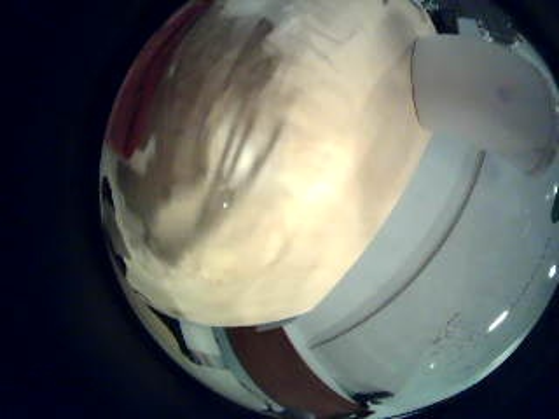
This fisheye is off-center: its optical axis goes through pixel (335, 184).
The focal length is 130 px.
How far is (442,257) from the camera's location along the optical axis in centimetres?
44.0

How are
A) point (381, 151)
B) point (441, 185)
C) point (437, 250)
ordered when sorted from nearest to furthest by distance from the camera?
point (381, 151) < point (437, 250) < point (441, 185)

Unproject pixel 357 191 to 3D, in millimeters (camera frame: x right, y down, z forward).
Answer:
(26, 8, 153)

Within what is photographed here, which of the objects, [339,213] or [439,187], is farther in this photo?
[439,187]

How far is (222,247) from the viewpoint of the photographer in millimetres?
83

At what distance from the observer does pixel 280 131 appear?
7.8 centimetres

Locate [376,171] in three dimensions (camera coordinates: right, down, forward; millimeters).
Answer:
(51, -16, 159)

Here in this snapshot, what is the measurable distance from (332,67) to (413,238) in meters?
0.720

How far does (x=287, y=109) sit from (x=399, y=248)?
74.1 cm

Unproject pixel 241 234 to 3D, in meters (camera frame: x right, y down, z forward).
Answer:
(-0.078, 0.042, 0.090)

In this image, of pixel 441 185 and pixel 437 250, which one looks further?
pixel 441 185

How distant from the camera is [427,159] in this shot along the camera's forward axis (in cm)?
60.4

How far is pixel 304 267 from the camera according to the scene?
0.537 feet

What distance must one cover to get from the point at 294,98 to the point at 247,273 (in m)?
0.172

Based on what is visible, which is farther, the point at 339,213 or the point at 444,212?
the point at 444,212

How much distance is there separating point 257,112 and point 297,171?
0.051m

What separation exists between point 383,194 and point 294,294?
0.771ft

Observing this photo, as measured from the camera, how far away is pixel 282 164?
8.9 cm

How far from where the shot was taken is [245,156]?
72 mm

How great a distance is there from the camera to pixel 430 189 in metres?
0.567

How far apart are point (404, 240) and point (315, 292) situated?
21.15 inches

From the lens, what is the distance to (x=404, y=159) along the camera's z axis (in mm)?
192

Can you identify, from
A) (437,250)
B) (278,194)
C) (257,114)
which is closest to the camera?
(257,114)
